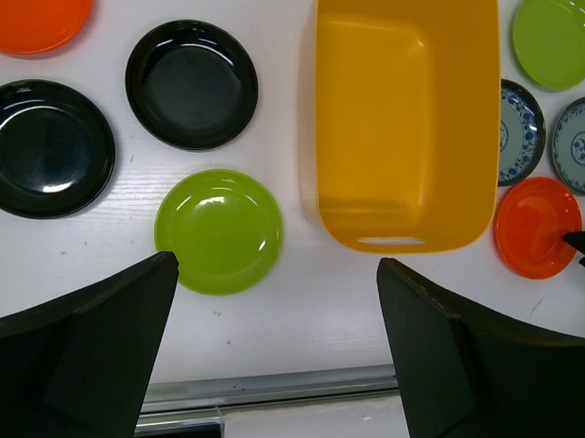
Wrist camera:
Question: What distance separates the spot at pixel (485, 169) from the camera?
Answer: Roughly 42.2 centimeters from the viewpoint.

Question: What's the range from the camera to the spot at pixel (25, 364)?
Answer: Depth: 6.6 centimeters.

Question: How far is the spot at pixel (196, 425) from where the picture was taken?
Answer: Roughly 45.4 centimeters.

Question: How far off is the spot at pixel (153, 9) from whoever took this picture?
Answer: It's roughly 43.2 centimeters from the lens.

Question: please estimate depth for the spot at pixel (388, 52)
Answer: I'd say 49.5 centimeters.

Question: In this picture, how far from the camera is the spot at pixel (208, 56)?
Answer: It's roughly 44.2 centimeters from the lens.

